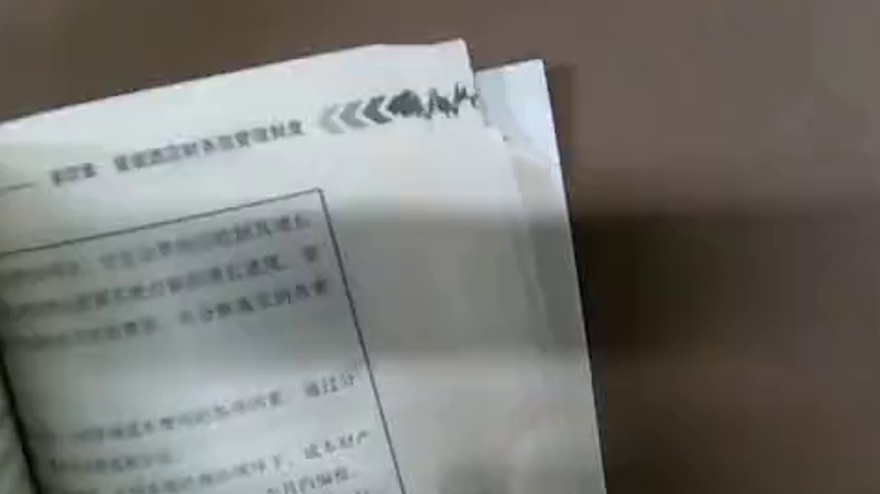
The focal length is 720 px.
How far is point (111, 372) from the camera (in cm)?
15.1
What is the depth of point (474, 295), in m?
0.148
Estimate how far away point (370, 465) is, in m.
0.153
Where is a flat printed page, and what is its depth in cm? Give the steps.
Pixel: (261, 356)
Endpoints: (15, 398), (580, 312)
Size in the image = √((580 − 15)² + (398 − 312)²) = 572 px
Real size ≈ 12.5 cm
Depth = focal length × real size ÷ size in the image = 720 × 12.5 ÷ 572 = 15.7 cm
